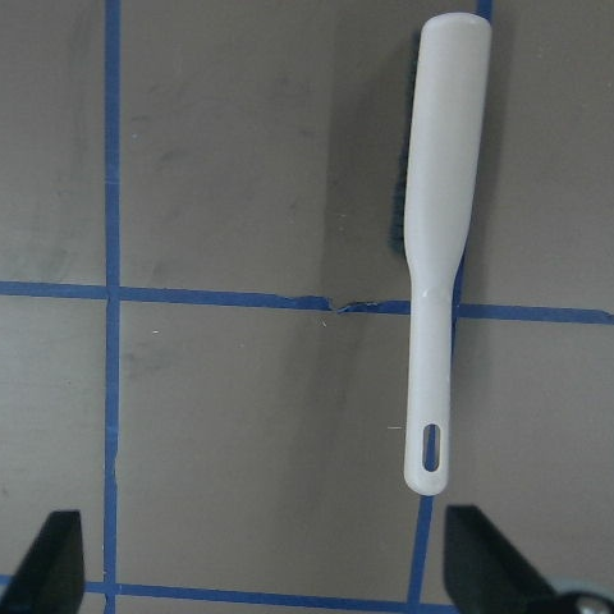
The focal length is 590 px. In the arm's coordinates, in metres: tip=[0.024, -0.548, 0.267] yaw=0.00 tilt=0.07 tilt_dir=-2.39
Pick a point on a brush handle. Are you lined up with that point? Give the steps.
Brush handle: at (453, 51)
Spot straight below the gripper: (254, 334)
Gap right in the image ≈ 0.112 m
Gap up in the image ≈ 0.174 m
Image right, in the arm's axes = (cos(yaw), sin(yaw)) = (cos(0.00), sin(0.00)) = (1.000, 0.000)
Image up, in the arm's axes = (-sin(yaw), cos(yaw)) = (0.000, 1.000)
Move = gap right · image right + gap up · image up = 0.112 · (1.000, 0.000) + 0.174 · (0.000, 1.000) = (0.112, 0.174) m
Goal = tip + move = (0.024, -0.548) + (0.112, 0.174) = (0.136, -0.374) m
Length of the move = √(0.112² + 0.174²) = 0.207 m
Lined up (within 0.02 m)? 0.207 ≥ 0.02, so no
